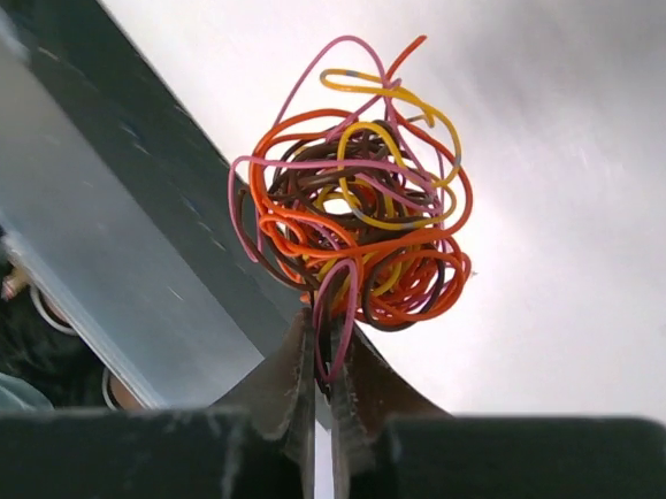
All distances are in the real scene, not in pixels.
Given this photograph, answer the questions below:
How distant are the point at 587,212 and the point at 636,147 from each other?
3.3cm

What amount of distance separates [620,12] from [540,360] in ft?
0.563

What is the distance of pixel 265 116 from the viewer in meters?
0.281

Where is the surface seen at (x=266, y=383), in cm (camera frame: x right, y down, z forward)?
(-1.2, 2.4, 8.8)

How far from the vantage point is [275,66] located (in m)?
0.257

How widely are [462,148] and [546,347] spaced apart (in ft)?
0.381

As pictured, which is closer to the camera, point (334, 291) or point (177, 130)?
point (334, 291)

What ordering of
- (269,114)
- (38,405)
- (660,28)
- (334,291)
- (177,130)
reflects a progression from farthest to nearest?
(38,405), (177,130), (269,114), (660,28), (334,291)

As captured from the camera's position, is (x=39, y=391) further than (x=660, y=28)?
Yes

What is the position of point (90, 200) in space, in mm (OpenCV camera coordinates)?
(-236, -47, 474)

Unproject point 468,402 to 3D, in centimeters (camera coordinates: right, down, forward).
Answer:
(8.7, 9.9, 32.0)

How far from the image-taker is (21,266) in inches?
28.89

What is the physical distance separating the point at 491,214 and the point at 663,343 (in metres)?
0.095

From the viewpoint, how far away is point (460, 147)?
8.73 inches

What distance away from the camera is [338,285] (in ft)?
0.409

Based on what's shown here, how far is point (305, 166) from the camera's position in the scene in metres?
0.124

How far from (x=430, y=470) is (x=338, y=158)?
0.104 metres

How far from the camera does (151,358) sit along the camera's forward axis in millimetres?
620

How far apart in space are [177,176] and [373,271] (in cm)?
27.8

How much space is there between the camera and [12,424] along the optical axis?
3.2 centimetres

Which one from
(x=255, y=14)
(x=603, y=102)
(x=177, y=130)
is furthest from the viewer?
(x=177, y=130)

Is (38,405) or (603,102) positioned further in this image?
(38,405)

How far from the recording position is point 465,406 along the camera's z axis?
323mm
